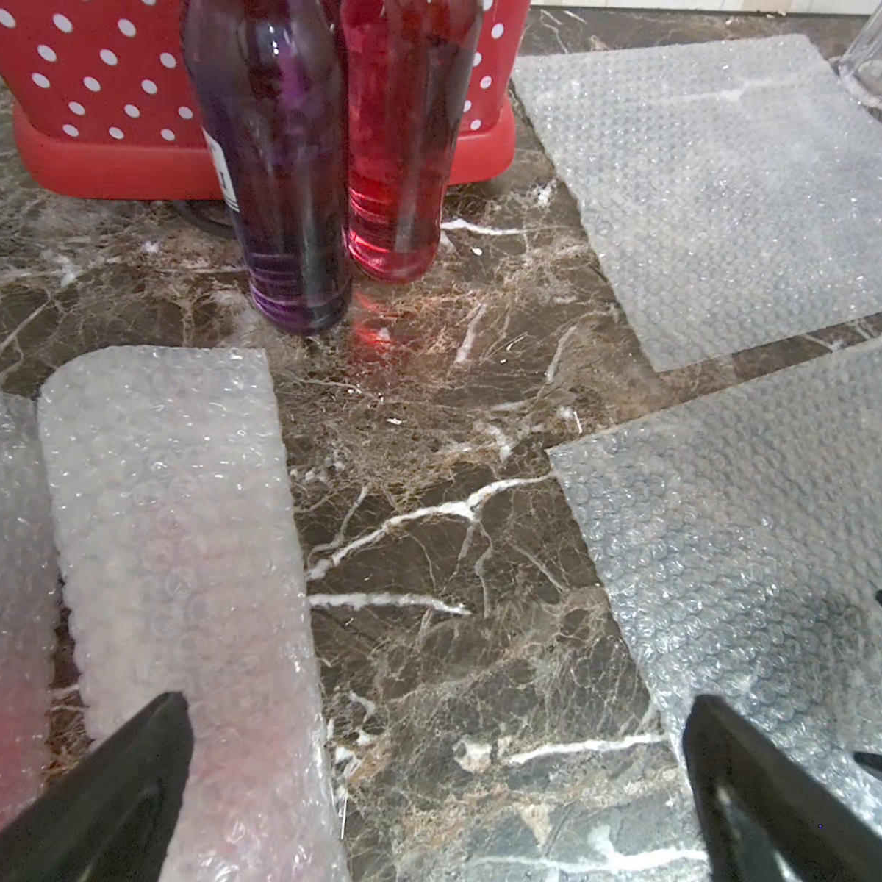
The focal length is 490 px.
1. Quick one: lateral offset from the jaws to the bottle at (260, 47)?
left by 5 cm
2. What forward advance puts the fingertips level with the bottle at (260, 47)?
12 cm
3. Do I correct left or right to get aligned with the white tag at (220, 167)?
left
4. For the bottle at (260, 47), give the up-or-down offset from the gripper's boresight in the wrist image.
up by 12 cm
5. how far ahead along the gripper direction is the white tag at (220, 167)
14 cm
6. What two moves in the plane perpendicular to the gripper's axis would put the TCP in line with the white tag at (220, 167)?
left by 8 cm, up by 9 cm
